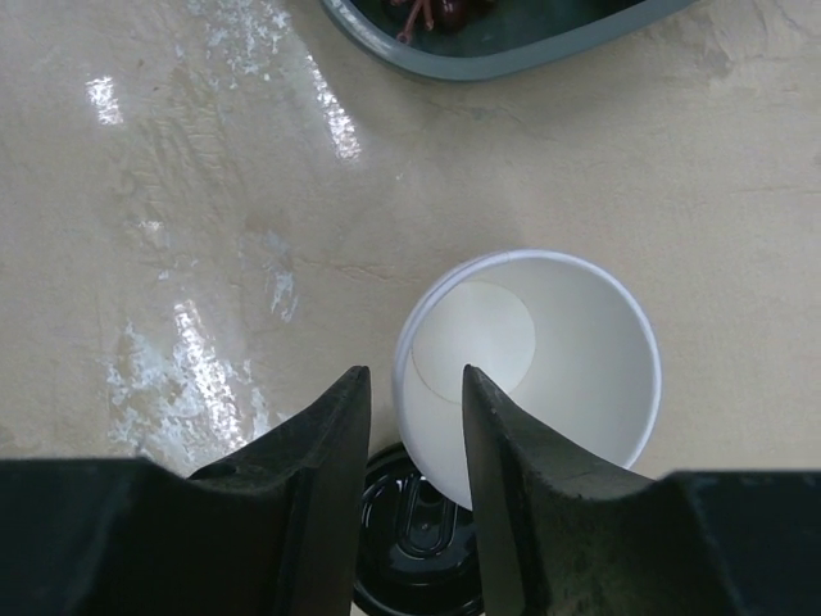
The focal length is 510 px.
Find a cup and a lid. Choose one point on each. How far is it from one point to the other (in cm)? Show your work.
Cup: at (543, 320), depth ≈ 24.4 cm
Lid: at (417, 561), depth ≈ 25.6 cm
Gap across the image ≈ 13.7 cm
Depth gap = 25.6 - 24.4 = 1.2 cm
Distance = sqrt(gap across the image^2 + depth gap^2) = sqrt(13.7^2 + 1.2^2) = 13.8 cm
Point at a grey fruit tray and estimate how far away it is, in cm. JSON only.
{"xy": [431, 57], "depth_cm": 18.5}
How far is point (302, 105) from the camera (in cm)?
24.2
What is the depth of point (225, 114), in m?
0.24
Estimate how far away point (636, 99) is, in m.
0.26
